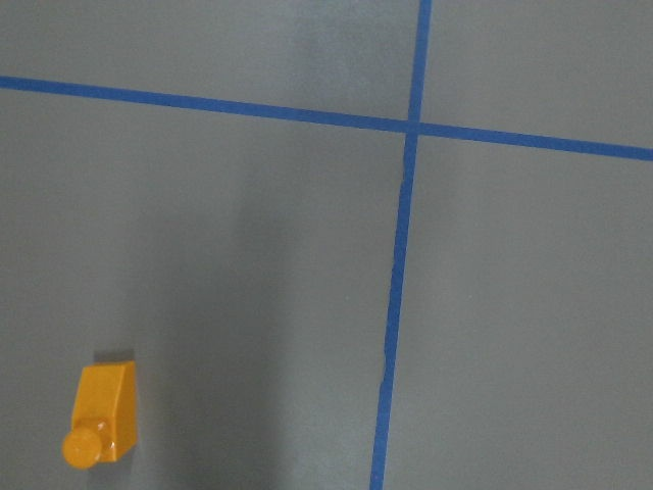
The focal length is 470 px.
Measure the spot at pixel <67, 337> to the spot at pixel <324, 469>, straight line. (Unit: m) Approximately 0.227 m.
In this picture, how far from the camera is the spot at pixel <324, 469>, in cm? The spot at pixel <324, 469> sits about 36.8 cm away.
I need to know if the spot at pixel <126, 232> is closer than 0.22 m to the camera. Nope
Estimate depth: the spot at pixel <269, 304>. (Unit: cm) About 37.3 cm.
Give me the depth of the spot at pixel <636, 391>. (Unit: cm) 37.5 cm from the camera.
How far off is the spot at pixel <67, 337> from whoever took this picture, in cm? That's 36.9 cm.
